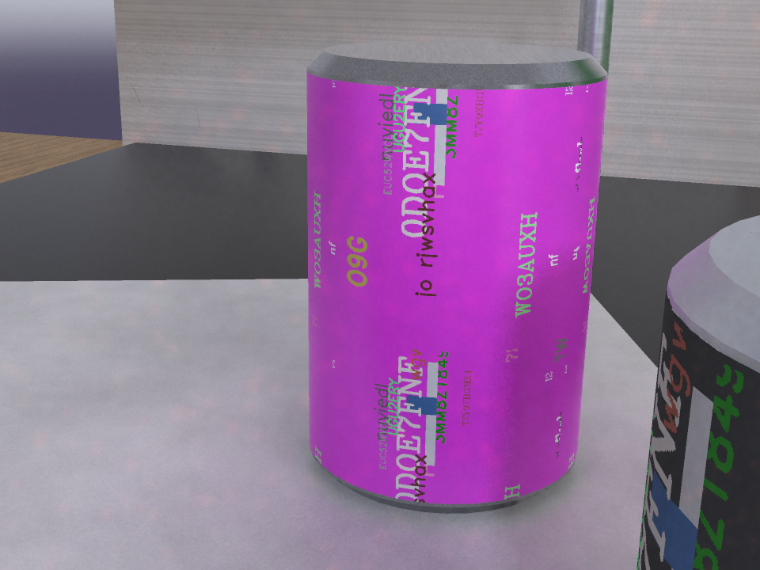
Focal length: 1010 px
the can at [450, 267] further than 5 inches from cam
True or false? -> true
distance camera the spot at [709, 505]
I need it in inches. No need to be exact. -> 4 inches
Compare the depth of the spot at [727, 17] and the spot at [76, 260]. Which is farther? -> the spot at [727, 17]
